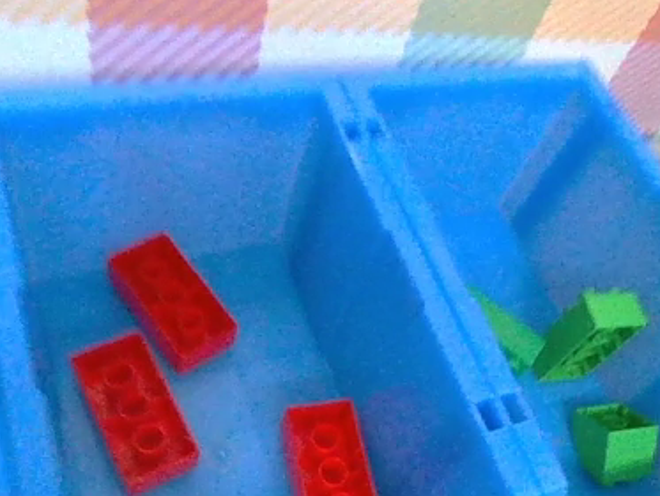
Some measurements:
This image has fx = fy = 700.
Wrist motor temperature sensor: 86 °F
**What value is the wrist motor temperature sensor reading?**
86 °F

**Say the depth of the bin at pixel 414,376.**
Roughly 273 mm from the viewpoint.

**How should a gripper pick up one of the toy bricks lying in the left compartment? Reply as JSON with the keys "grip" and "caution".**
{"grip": "close the jaws gently on two opposite sides of the brick", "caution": "avoid bumping the compartment walls or the other bricks"}

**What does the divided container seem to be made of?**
Blue plastic

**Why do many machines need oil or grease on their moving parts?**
Oil or grease cuts friction, so the parts wear less and run cooler.

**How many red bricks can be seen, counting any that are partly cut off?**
Three

